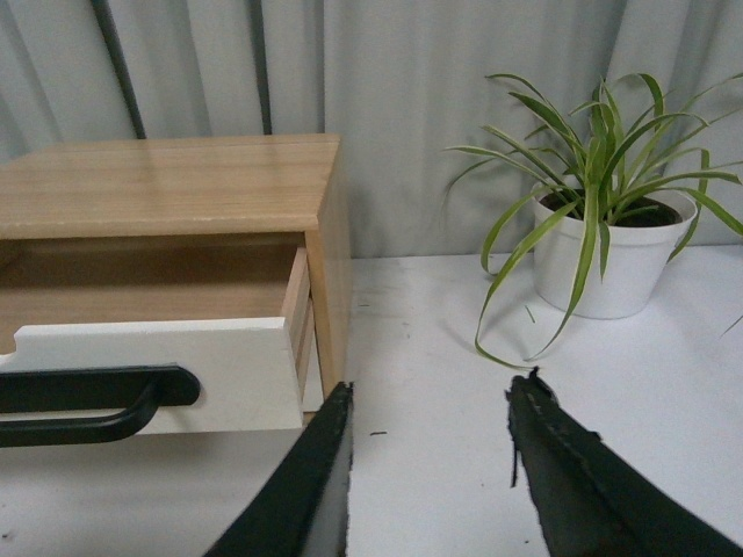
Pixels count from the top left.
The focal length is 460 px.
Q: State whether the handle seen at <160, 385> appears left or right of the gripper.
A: Left.
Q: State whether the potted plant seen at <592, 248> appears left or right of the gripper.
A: Right.
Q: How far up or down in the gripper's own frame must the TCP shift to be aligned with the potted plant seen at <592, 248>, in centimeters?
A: Down 13.3 centimeters.
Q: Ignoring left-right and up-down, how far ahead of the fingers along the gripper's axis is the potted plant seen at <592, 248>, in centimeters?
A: 34.6 centimeters.
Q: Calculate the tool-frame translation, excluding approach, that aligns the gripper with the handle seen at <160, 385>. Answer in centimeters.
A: Left 12.2 centimeters, down 10.2 centimeters.
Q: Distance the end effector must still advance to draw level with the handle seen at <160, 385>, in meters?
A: 0.111 meters.
